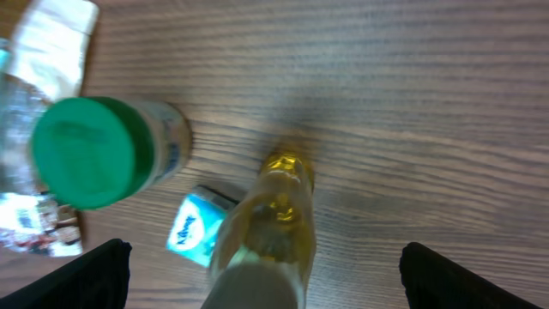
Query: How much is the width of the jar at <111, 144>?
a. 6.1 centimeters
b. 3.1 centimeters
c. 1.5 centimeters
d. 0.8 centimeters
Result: a
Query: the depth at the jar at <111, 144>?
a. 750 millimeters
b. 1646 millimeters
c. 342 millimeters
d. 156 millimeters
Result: d
